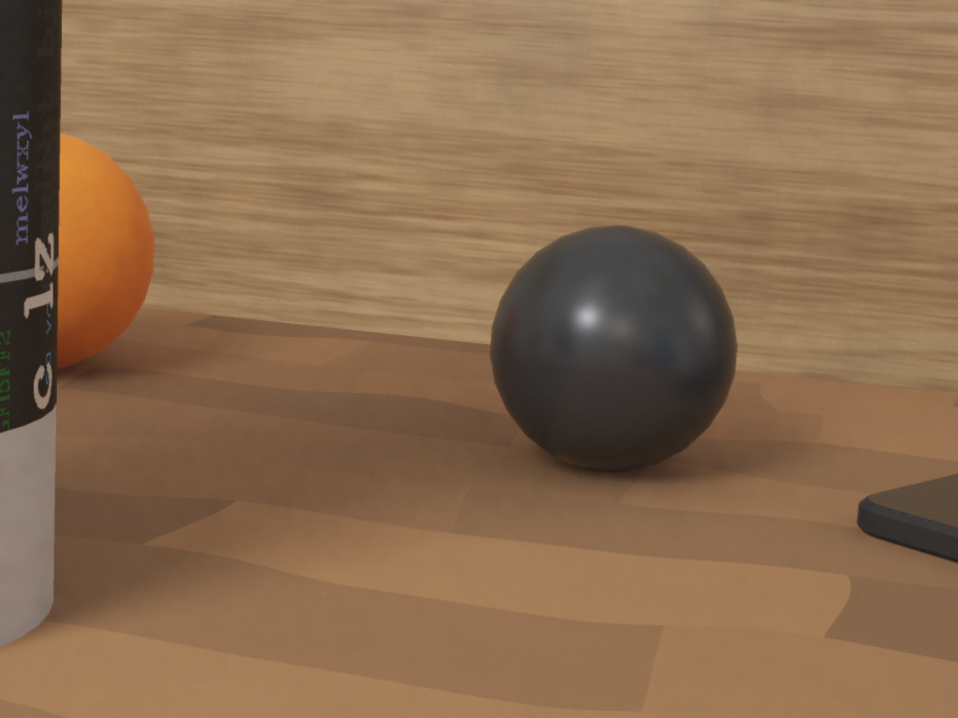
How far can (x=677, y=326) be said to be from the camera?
1.364 ft

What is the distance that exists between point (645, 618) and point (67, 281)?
0.775 feet

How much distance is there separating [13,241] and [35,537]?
2.22 inches

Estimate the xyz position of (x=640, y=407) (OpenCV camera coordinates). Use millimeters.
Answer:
(41, 12, 417)

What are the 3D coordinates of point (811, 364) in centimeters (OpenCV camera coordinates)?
(14.8, 0.2, 73.1)

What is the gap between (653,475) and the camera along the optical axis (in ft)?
1.468

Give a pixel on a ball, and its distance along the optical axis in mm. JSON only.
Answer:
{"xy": [614, 348], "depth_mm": 413}

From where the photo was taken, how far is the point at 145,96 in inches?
30.96

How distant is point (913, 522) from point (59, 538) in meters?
0.198

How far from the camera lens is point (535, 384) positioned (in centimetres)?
42.3

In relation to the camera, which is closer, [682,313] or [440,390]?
[682,313]

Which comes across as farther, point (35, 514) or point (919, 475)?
point (919, 475)

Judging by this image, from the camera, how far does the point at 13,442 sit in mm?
293

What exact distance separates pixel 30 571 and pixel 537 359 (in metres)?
0.158

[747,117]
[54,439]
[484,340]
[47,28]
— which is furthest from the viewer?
[484,340]

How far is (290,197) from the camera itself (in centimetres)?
77.7

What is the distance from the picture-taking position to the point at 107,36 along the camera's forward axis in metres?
0.786

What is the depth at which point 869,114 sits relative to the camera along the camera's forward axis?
707 millimetres
